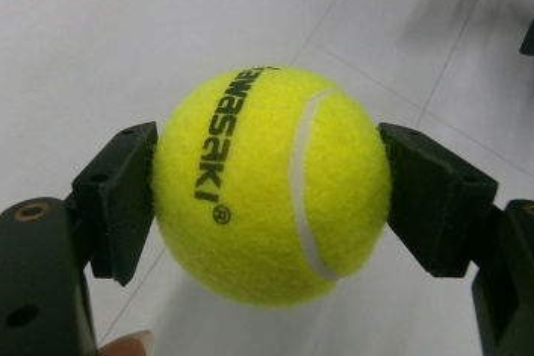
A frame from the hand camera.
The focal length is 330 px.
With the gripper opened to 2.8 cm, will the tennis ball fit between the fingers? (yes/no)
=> No.
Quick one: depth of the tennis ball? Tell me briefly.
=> Estimated at 7.6 cm.
